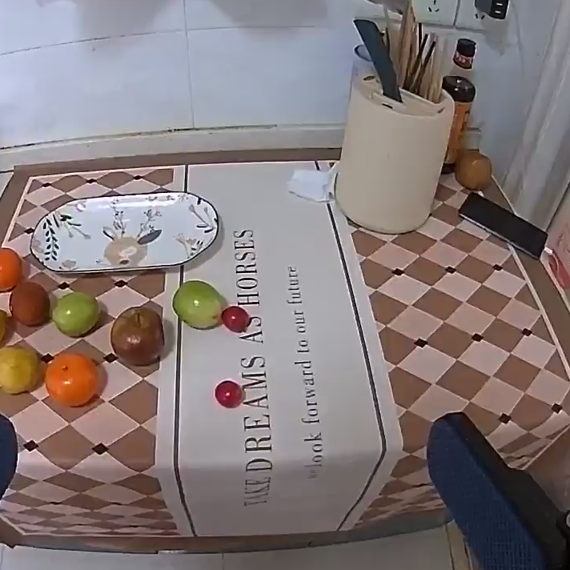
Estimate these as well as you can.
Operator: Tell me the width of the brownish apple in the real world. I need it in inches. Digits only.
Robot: 2.4
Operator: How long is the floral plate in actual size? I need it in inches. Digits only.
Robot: 11.1
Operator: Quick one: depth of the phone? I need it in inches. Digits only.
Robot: 28.6
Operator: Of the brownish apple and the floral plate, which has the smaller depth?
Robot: brownish apple
